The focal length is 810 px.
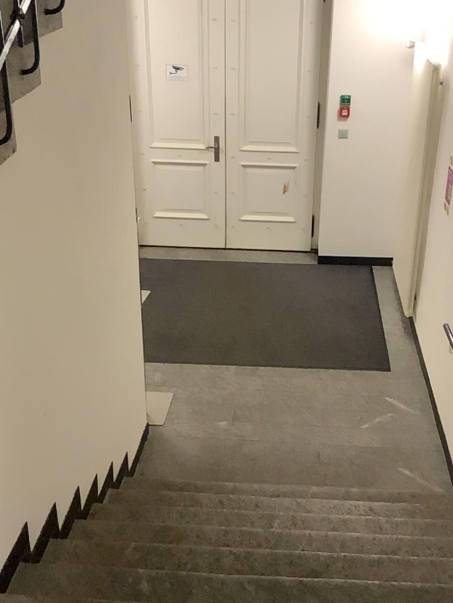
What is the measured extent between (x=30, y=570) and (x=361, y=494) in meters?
1.98

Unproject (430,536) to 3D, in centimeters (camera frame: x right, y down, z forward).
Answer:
(89, 102, 348)

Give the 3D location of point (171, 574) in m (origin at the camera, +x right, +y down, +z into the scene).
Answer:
(-0.19, 0.96, 2.86)

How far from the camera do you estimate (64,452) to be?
3.44 metres

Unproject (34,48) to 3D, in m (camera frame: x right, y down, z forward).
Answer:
(-0.62, -0.82, 2.64)

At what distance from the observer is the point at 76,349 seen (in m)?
3.56

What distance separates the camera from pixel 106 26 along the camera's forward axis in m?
3.86

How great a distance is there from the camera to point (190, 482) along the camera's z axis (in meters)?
4.46

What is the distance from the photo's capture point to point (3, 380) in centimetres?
266

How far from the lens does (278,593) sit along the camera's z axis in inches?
107

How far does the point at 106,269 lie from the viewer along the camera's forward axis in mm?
4113

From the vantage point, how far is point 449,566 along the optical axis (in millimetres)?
3021

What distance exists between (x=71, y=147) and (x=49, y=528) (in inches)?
60.5

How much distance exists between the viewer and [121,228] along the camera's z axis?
173 inches
